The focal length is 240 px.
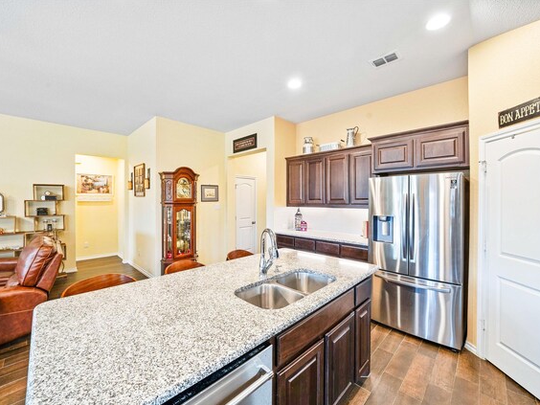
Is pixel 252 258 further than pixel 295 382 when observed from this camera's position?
Yes

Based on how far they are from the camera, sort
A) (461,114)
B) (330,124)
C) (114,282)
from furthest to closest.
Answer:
(330,124) > (461,114) > (114,282)

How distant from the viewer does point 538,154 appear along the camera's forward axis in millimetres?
1833

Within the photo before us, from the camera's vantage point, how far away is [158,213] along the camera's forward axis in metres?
4.28

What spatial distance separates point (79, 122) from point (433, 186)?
19.0 feet

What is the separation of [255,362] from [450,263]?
228 centimetres

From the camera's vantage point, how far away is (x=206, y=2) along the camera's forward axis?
1.80 metres

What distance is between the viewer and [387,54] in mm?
2428

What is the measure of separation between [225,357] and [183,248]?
149 inches

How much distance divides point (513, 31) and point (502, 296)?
2.27 metres

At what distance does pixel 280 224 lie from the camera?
4.33 m

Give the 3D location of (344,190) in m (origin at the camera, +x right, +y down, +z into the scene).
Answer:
(1.10, -0.18, 3.62)

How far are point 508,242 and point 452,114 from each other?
1698mm

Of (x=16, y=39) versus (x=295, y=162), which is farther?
(x=295, y=162)

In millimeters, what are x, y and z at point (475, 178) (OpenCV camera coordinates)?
(1962, -229, 2335)

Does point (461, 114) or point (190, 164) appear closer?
point (461, 114)

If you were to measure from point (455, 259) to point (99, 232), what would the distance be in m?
7.22

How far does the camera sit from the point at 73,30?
2083 millimetres

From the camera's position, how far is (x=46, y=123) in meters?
4.58

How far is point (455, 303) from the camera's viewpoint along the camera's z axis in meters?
2.36

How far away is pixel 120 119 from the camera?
14.4 ft

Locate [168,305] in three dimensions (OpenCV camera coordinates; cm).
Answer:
(-53, 54, 128)

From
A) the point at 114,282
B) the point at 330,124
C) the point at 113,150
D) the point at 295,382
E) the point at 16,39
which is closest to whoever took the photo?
the point at 295,382
